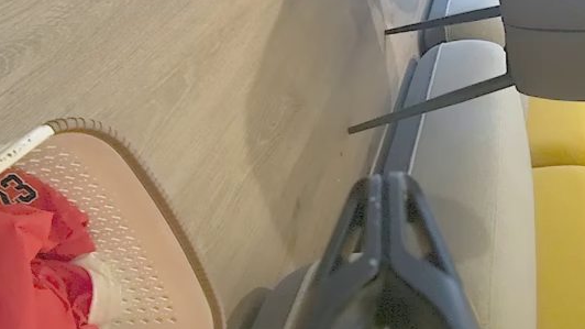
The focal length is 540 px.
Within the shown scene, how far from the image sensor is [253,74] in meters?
0.937

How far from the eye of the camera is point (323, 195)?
1.135m

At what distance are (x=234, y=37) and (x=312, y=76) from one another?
0.888 feet

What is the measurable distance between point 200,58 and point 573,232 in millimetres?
1569

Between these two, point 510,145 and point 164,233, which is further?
point 510,145

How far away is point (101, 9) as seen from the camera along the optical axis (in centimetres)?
66.8

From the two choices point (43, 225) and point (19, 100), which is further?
point (19, 100)

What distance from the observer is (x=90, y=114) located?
0.646 metres

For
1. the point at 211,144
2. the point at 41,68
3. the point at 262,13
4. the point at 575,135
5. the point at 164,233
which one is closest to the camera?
the point at 164,233

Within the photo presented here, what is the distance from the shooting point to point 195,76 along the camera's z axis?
0.808 meters

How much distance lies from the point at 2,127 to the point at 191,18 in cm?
33.0

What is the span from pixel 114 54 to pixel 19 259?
0.992ft

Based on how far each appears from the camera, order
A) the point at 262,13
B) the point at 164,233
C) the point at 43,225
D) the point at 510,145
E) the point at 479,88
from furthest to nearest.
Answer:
the point at 510,145
the point at 479,88
the point at 262,13
the point at 164,233
the point at 43,225

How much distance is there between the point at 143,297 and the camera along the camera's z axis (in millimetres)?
582

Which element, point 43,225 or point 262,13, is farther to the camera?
point 262,13

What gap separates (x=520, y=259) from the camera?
4.126 feet

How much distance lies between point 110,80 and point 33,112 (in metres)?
0.109

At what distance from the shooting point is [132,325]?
1.943 ft

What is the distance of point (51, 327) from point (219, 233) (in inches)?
13.11

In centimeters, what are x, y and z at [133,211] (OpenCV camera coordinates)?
(-14.1, 4.1, 52.7)

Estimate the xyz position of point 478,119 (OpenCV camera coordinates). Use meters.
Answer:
(0.508, -0.124, 1.410)

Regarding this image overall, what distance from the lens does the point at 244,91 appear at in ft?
2.985

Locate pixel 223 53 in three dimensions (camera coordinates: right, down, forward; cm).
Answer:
(-10.6, -17.7, 86.9)
